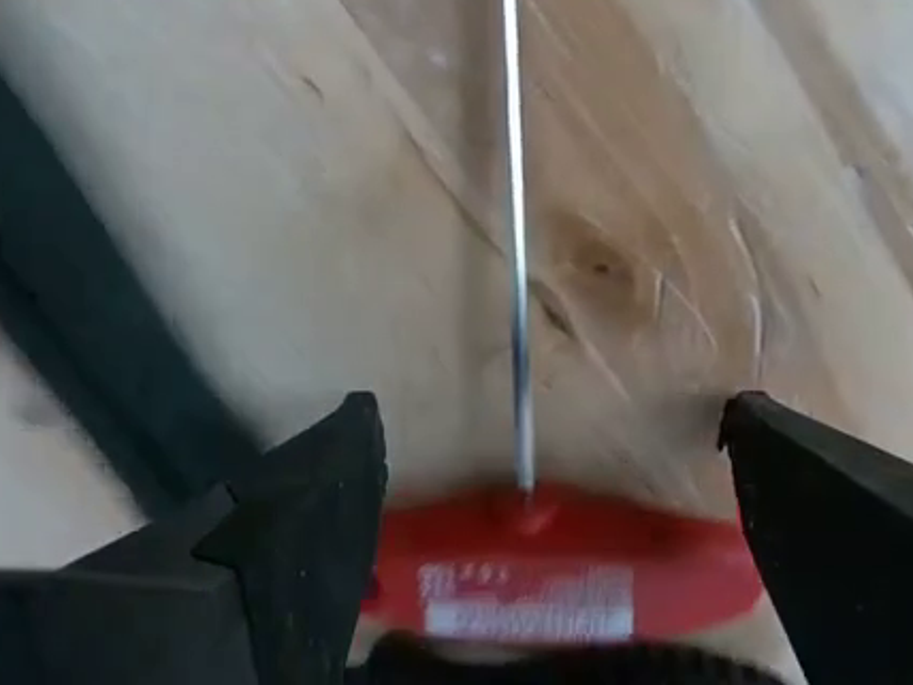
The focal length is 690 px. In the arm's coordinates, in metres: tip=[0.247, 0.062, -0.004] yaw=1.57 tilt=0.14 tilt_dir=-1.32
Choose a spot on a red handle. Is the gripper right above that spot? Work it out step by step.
Red handle: at (566, 566)
Going straight down, the gripper lands at: (561, 399)
Error right in the picture ≈ 0.002 m
Error up in the picture ≈ -0.028 m
Picture right, in the arm's axes = (cos(yaw), sin(yaw)) = (cos(1.57), sin(1.57)) = (0.001, 1.000)
Picture up, in the arm's axes = (-sin(yaw), cos(yaw)) = (-1.000, 0.001)
Move = error right · picture right + error up · picture up = 0.002 · (0.001, 1.000) + (-0.028) · (-1.000, 0.001) = (0.028, 0.002) m
Target = tip + move = (0.247, 0.062) + (0.028, 0.002) = (0.275, 0.064) m
Distance to move = √(0.028² + 0.002²) = 0.028 m
Lined up (within 0.02 m)? 0.028 ≥ 0.02, so no
